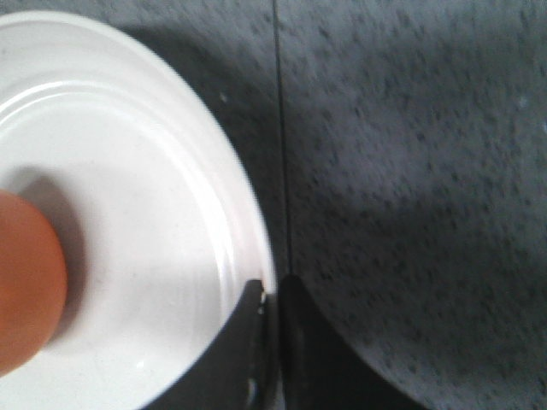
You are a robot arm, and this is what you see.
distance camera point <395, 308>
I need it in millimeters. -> 163 mm.
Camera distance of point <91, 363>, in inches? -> 6.5 in.
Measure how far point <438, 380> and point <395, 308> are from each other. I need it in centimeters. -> 3.0 cm.
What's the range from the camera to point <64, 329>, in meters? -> 0.170 m.
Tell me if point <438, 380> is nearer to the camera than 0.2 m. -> Yep.
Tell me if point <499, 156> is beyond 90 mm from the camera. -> Yep.
